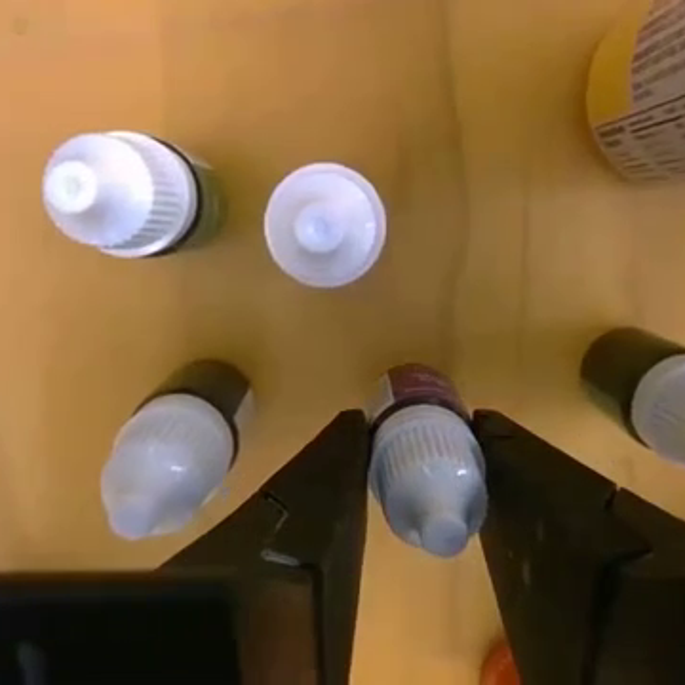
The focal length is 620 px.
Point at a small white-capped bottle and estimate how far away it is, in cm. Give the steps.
Position in the image: (177, 438)
Edge pixels: (133, 414), (218, 487)
Size in pixels = sqrt((218 - 133)**2 + (487 - 414)**2) = 112 px
Real size ~ 1.7 cm
Depth = focal length * real size / size in pixels = 620 * 1.7 / 112 = 9.4 cm
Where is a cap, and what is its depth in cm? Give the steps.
Position in the image: (326, 221)
Edge pixels: (325, 164), (325, 286)
Size in pixels = 286 - 164 = 122 px
Real size ~ 1.6 cm
Depth = focal length * real size / size in pixels = 620 * 1.6 / 122 = 8.1 cm
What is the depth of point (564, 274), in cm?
12.7
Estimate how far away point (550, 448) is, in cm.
9.0
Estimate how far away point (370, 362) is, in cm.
12.8
